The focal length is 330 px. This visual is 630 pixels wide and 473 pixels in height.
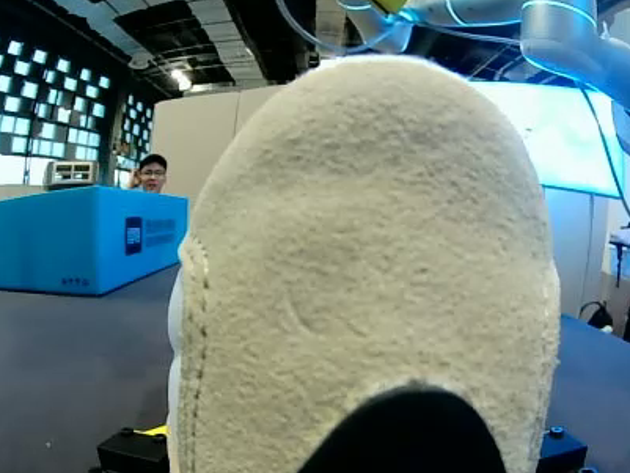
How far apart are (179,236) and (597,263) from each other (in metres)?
3.046

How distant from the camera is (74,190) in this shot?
34.6cm

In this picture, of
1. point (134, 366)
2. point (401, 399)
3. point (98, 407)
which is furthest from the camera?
point (134, 366)

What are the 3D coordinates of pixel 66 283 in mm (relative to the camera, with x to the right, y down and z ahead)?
(-337, 47, 354)

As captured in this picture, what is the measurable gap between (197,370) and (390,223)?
0.034 metres

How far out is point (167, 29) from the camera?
4113 millimetres

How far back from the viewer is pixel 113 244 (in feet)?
1.310

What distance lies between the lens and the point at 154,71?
524.6 centimetres

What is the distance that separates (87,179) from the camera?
301.7cm

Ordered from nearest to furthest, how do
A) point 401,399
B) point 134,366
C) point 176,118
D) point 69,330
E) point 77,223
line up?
point 401,399, point 134,366, point 69,330, point 77,223, point 176,118

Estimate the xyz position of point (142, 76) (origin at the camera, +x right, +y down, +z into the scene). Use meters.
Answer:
(-3.420, -3.279, 5.391)

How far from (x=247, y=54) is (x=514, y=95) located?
4.416 meters

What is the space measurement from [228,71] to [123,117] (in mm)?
2161

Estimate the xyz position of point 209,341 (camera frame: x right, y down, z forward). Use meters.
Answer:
(-0.015, 0.014, 0.043)

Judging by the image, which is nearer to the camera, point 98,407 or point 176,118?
point 98,407

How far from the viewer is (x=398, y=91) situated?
4.4 centimetres

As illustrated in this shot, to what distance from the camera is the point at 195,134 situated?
245.8 cm

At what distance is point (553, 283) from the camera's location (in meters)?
0.045

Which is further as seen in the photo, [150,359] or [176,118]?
[176,118]

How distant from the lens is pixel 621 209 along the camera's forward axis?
1968 millimetres

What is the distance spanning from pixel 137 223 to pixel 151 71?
638.9cm

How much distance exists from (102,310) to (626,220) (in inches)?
131.13

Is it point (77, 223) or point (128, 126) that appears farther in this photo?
point (128, 126)
